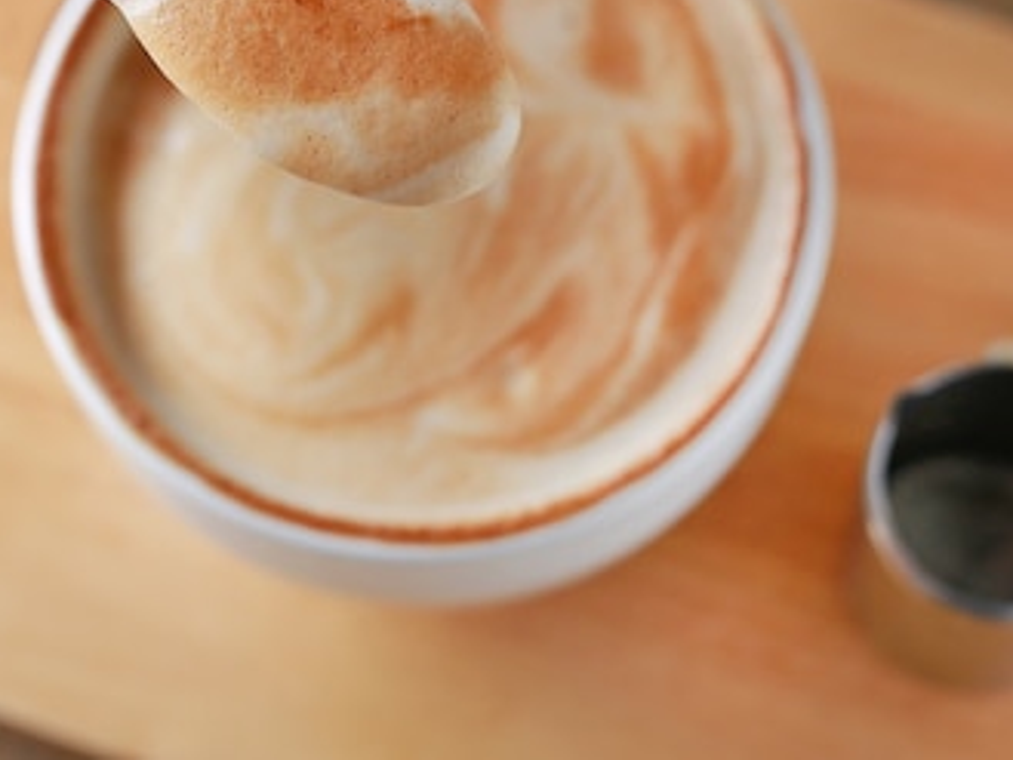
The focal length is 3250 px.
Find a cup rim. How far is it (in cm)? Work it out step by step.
Pixel: (441, 540)
Endpoints: (23, 275), (835, 170)
Apparent span = sqrt((835 - 23)**2 + (275 - 170)**2) = 819 px
True span ~ 10.3 cm
Distance from the camera = focal length * true span / apparent span = 3250 * 10.3 / 819 = 40.9 cm
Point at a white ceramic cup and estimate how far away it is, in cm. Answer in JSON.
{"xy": [358, 558], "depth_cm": 39.7}
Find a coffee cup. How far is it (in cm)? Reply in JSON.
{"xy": [475, 300], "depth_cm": 41.5}
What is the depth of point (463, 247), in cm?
41.5
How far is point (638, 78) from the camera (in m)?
0.426
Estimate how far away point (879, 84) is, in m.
0.465
